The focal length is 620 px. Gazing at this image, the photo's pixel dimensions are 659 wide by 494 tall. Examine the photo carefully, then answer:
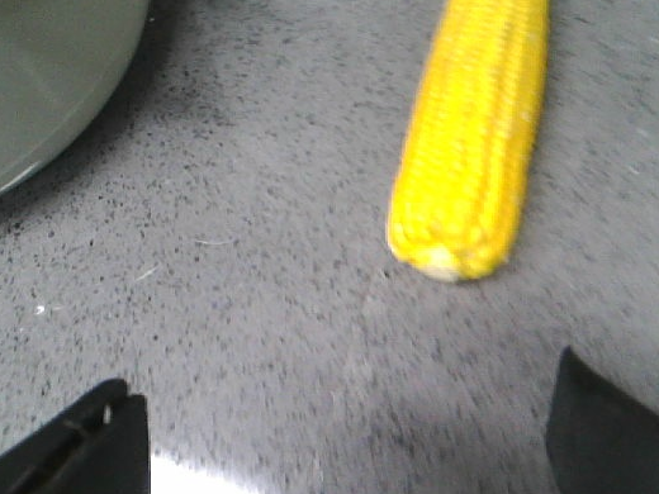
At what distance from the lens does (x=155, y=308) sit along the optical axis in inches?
10.74

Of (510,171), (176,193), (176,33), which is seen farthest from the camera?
(176,33)

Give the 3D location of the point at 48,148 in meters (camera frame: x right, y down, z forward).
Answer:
(-0.120, -0.042, 0.269)

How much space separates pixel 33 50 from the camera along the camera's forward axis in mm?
233

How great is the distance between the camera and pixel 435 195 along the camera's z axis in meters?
0.23

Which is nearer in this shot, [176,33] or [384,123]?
[384,123]

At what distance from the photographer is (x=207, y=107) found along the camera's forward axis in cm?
30.4

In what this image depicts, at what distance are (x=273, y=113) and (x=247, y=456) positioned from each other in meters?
0.16

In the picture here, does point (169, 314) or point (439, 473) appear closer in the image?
point (439, 473)

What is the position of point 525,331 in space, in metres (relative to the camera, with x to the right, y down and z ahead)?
(0.080, 0.034, 0.254)

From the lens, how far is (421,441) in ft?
0.80

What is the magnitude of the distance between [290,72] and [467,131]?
10.8 centimetres

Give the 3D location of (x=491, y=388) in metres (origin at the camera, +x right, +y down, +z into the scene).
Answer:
(0.064, 0.056, 0.248)

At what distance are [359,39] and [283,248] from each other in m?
0.11

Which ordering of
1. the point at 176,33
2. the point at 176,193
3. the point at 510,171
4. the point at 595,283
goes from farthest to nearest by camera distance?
1. the point at 176,33
2. the point at 176,193
3. the point at 595,283
4. the point at 510,171

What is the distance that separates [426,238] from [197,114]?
13.8cm

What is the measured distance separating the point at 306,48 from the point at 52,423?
249 millimetres

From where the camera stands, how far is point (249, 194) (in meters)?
0.29

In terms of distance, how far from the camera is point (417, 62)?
0.987ft

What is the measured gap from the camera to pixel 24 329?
0.28 metres

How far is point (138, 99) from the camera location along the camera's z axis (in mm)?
309

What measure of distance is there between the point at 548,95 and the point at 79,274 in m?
0.23

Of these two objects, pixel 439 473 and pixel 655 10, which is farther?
pixel 655 10
